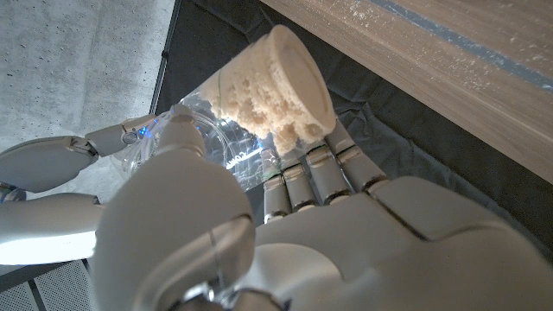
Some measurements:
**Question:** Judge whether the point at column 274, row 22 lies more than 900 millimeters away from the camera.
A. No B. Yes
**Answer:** A

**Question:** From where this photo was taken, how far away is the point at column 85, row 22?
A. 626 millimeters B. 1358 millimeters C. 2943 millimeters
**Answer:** A

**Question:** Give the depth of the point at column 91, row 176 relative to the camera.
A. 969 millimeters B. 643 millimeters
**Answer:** A

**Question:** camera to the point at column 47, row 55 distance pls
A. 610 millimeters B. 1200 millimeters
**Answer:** A

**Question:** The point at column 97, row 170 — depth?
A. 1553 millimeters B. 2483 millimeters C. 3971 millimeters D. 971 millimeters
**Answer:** D

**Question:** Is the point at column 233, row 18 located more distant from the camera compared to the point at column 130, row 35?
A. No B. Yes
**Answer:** A

